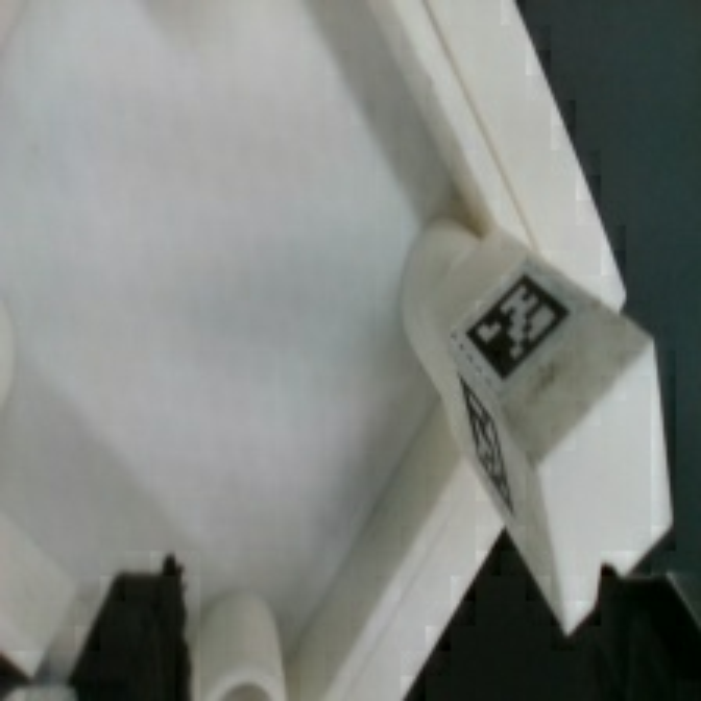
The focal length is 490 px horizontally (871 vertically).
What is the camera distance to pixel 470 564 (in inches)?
7.46

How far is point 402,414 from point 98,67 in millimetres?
125

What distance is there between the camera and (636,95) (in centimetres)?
20.5

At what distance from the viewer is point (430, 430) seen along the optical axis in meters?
0.197

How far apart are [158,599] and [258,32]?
0.113 meters

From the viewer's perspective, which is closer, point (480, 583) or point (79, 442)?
point (79, 442)

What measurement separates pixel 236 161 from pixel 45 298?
0.064 metres

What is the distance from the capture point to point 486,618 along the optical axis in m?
0.237

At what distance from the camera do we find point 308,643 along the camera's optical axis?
20.5cm

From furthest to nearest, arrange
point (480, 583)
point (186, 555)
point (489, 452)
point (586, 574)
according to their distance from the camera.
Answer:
point (480, 583), point (186, 555), point (489, 452), point (586, 574)

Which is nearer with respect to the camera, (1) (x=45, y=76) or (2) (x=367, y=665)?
(1) (x=45, y=76)

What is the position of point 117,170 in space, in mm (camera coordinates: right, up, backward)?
(-74, 31, -154)

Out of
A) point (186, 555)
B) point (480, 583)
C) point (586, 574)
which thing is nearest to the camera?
point (586, 574)

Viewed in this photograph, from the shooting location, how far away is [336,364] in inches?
7.35

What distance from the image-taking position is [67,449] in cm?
16.6

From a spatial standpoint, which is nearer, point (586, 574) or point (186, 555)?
point (586, 574)

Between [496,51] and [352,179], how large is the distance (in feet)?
0.173

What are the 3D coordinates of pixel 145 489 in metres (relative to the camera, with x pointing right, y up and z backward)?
(-0.075, -0.029, -0.176)

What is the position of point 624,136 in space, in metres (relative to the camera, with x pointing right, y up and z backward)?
(0.112, 0.049, -0.207)

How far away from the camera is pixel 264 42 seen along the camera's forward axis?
0.159 m

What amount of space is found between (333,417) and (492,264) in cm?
7.0

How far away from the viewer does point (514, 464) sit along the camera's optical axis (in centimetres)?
11.8

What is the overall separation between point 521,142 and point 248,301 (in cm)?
9.6
